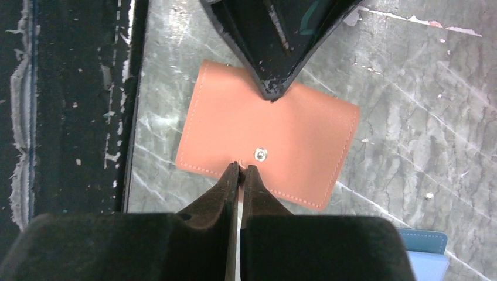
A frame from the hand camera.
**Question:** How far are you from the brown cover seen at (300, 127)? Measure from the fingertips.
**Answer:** 4.7 centimeters.

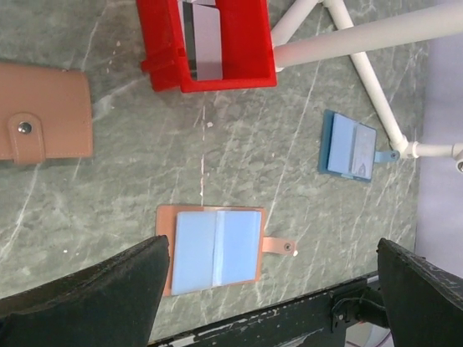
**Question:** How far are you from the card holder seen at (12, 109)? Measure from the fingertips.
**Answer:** 26.7 centimeters.

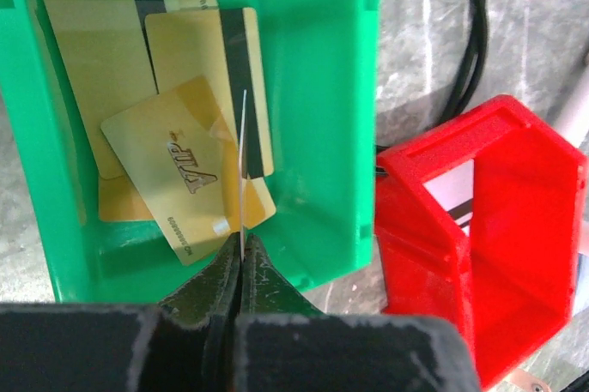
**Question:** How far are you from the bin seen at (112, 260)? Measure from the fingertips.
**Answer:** 7.9 centimeters.

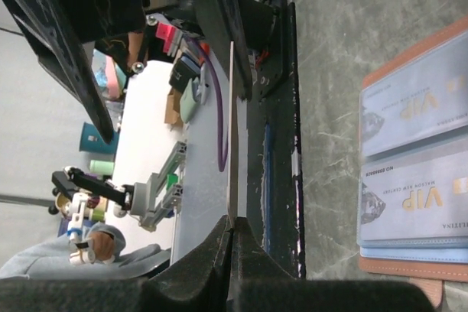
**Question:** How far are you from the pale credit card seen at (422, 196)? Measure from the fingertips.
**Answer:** 12.3 centimeters.

